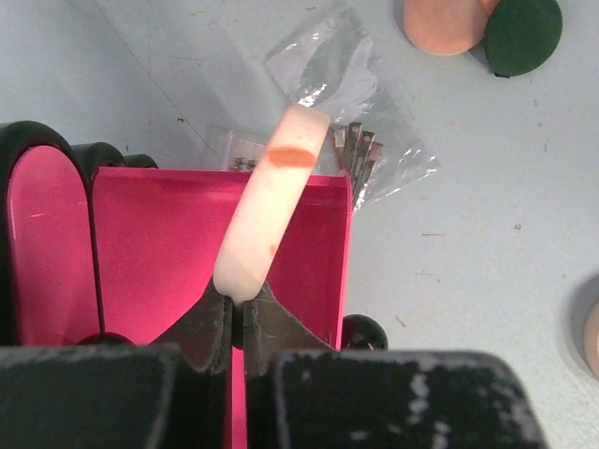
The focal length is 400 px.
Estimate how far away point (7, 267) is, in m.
0.130
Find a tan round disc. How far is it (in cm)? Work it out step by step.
Position in the image: (445, 22)
Opposite edges: (404, 27), (485, 27)
Span in pixels = 485 - 404 = 81 px
True span ≈ 5.0 cm
Distance = focal length · true span / span in pixels = 400 · 5.0 / 81 = 24.7 cm
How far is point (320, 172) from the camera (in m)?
0.291
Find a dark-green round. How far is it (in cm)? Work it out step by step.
Position in the image: (524, 23)
Opposite edges: (484, 38), (559, 38)
Span in pixels = 559 - 484 = 75 px
True span ≈ 5.0 cm
Distance = focal length · true span / span in pixels = 400 · 5.0 / 75 = 26.7 cm
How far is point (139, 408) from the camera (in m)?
0.031
